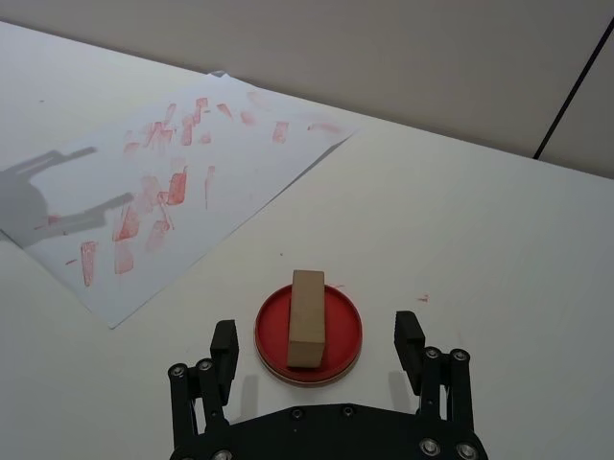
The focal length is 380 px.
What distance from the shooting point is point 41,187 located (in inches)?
12.34

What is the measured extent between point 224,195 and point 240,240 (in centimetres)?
5.2

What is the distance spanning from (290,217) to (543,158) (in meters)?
0.27

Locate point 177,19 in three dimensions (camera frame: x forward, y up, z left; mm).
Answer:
(443, 250, 152)

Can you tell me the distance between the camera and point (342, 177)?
349 millimetres

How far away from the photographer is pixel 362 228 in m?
0.31

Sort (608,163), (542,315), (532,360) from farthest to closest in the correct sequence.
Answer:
(608,163), (542,315), (532,360)

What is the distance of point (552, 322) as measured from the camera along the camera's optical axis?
252mm

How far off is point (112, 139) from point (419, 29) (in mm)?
310

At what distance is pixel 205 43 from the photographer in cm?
44.9

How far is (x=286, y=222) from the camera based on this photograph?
1.005 ft

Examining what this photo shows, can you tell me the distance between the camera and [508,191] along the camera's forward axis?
34.6cm

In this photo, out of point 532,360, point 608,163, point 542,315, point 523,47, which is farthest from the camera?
point 608,163

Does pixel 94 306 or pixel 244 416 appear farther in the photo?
pixel 94 306

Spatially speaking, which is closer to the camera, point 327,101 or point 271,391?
point 271,391

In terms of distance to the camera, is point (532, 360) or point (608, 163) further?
point (608, 163)

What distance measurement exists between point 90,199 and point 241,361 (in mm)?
191

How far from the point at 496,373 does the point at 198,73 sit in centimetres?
44.5

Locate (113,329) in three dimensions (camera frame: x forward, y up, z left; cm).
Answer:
(23.0, -6.0, 11.7)

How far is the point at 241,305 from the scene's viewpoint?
24.7 cm

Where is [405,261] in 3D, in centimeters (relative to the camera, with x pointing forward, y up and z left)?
(28.6, -2.3, -7.6)

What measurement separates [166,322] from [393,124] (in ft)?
1.00

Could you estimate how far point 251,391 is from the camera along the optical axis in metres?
0.21
